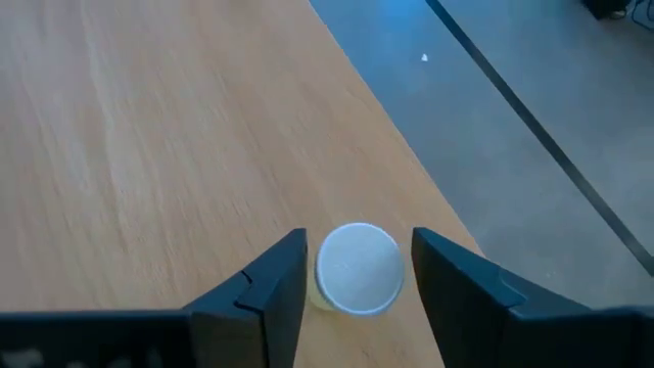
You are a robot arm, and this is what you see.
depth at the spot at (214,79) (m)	0.18
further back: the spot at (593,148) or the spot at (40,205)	spot at (593,148)
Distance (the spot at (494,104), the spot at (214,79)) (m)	1.61
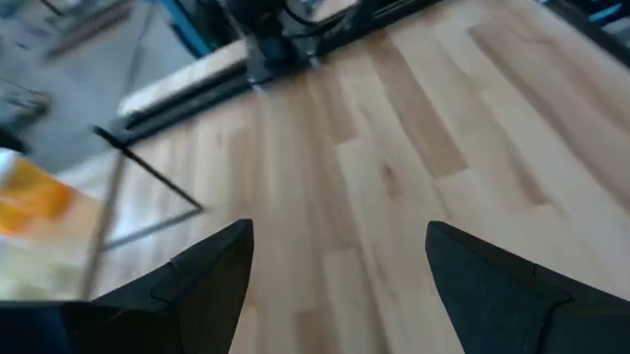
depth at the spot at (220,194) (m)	0.47
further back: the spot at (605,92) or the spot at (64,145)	spot at (64,145)
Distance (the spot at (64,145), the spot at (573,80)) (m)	3.11
